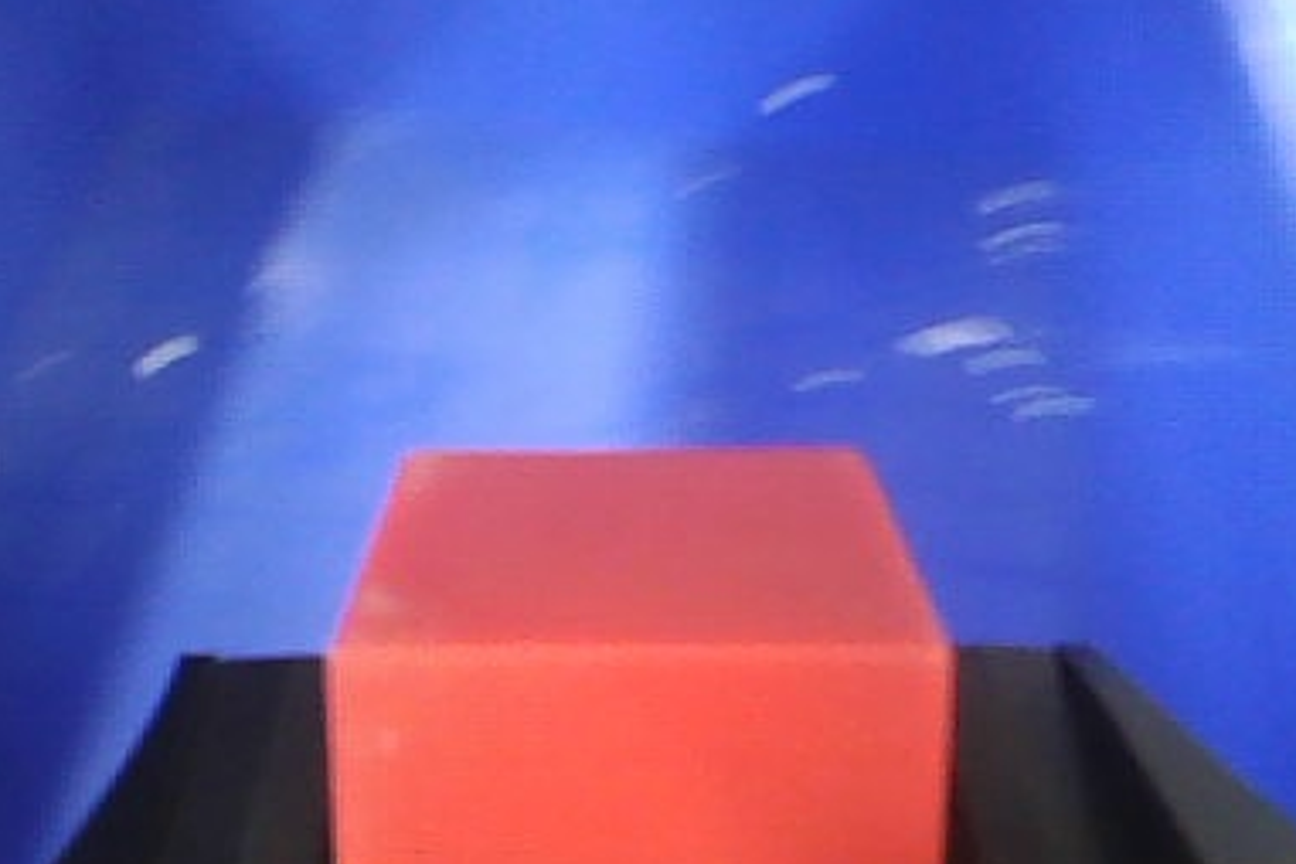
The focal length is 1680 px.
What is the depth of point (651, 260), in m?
0.52
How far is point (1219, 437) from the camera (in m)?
0.36
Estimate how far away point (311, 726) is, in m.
0.10
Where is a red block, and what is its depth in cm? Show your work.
Pixel: (637, 797)
Endpoints: (331, 811), (947, 811)
Size in the image = 947 − 331 = 616 px
True size ≈ 3.5 cm
Distance = focal length × true size / size in the image = 1680 × 3.5 / 616 = 9.5 cm
